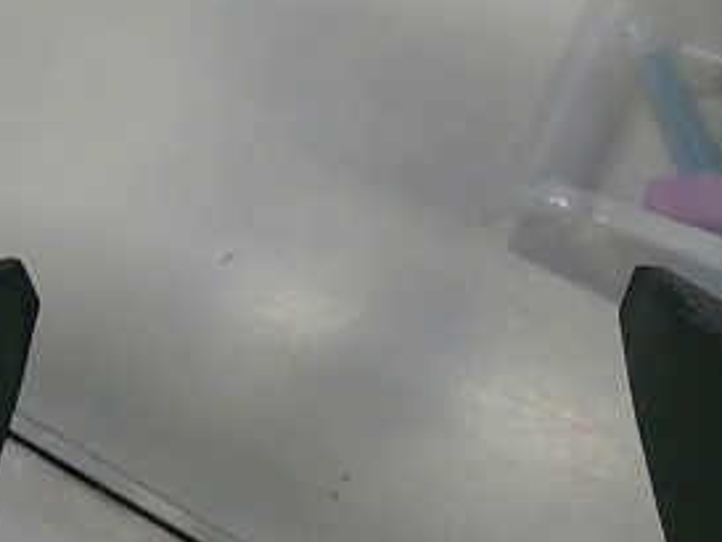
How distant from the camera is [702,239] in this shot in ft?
1.144

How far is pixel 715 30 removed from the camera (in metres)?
0.415

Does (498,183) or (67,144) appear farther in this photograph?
(67,144)

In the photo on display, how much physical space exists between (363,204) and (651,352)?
349 mm

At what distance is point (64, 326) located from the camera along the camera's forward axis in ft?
1.697

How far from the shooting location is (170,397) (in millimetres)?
483

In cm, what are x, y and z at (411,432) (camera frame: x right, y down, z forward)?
(2.1, 6.5, 43.7)

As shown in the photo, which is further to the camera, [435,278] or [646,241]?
[435,278]

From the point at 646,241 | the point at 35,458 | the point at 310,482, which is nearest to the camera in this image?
the point at 646,241

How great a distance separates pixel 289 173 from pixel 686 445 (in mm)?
391

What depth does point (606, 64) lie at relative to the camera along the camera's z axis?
0.424 meters

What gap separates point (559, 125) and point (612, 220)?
0.229 feet

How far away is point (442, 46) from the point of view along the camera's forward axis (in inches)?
19.53

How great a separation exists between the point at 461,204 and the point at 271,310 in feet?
0.325

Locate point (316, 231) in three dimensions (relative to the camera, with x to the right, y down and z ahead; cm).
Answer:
(-2.1, -1.9, 48.5)

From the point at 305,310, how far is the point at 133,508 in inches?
4.53

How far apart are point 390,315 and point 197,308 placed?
97 millimetres

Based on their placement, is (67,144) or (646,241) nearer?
(646,241)

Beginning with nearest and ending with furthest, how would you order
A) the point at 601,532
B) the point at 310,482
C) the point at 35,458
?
the point at 601,532 → the point at 310,482 → the point at 35,458

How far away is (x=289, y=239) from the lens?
48.9 centimetres

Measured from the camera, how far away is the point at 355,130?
49.7 cm

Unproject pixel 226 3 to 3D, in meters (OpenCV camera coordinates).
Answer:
(-0.074, -0.146, 0.554)

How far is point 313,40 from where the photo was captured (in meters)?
0.524
